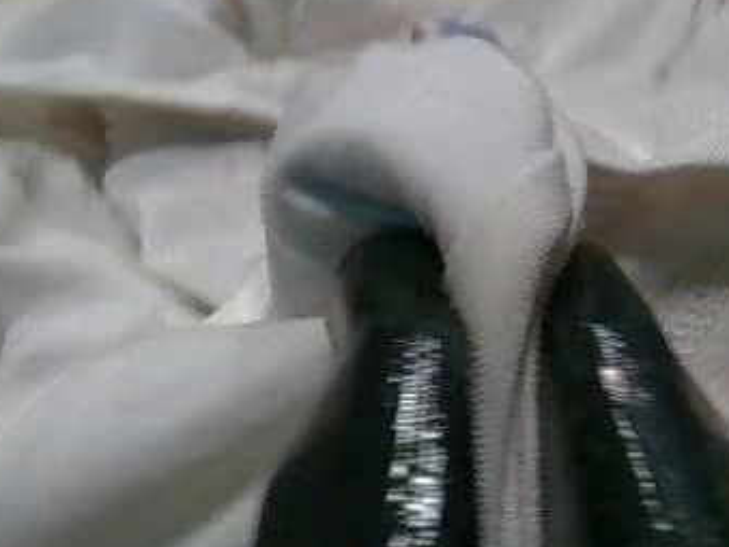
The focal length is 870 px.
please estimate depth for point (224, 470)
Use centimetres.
Looks like 10.5 centimetres.
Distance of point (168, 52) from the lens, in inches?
It's about 9.5 inches away.
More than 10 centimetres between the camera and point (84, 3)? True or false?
True
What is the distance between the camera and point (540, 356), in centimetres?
About 7.5 centimetres from the camera.
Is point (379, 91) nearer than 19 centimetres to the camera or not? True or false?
True
